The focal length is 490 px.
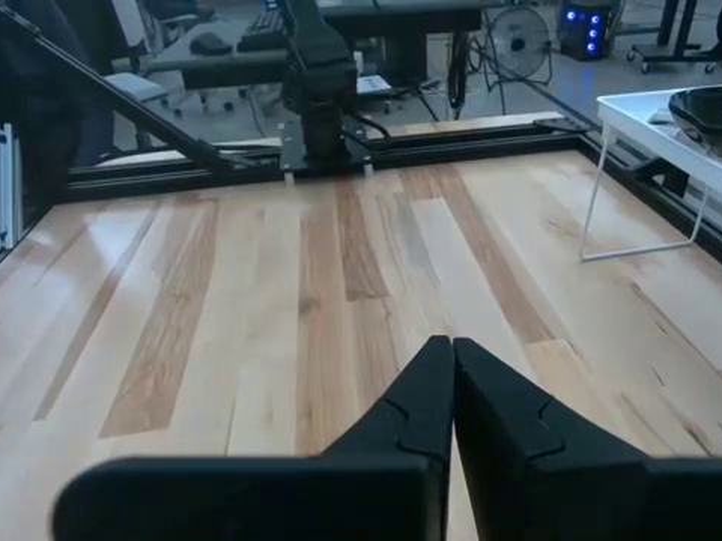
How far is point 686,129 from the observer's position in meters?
0.294

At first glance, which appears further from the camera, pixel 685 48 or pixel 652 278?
pixel 685 48

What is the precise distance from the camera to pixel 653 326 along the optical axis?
37.9 cm

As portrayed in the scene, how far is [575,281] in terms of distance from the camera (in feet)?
1.437

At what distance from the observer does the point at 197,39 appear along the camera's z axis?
42.45 inches

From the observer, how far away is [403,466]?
3.5 cm

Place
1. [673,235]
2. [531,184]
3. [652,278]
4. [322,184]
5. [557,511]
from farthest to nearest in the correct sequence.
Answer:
1. [322,184]
2. [531,184]
3. [673,235]
4. [652,278]
5. [557,511]

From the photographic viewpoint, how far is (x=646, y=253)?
463 millimetres

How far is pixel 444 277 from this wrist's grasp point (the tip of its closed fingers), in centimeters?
36.2

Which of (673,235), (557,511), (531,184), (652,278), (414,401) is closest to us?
(557,511)

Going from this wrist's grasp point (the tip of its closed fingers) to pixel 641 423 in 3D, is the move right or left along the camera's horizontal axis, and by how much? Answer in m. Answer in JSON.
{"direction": "right", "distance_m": 0.165}

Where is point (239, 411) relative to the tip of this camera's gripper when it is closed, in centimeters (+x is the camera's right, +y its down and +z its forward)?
(-10.5, 8.0, 24.7)

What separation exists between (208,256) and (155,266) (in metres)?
0.053

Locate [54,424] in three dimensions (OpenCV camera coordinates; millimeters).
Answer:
(-214, 108, 361)

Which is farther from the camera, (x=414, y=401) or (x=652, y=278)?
(x=652, y=278)

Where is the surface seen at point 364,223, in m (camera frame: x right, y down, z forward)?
(0.005, -0.054, 0.565)

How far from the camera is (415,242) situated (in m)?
0.518

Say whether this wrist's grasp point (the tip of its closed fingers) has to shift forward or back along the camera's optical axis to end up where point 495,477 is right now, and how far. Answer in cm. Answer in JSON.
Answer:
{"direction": "back", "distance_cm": 3.7}

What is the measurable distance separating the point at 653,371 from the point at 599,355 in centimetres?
3.9

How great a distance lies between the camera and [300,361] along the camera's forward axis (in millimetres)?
389

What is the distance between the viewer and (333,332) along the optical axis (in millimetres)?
414

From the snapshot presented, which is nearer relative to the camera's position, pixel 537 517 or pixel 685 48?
pixel 537 517

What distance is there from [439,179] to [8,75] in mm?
526

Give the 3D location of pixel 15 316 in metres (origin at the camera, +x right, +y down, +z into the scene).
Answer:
(-0.315, 0.042, 0.475)

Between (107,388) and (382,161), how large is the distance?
0.444 meters

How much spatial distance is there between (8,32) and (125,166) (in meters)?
0.191

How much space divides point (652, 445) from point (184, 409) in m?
0.317
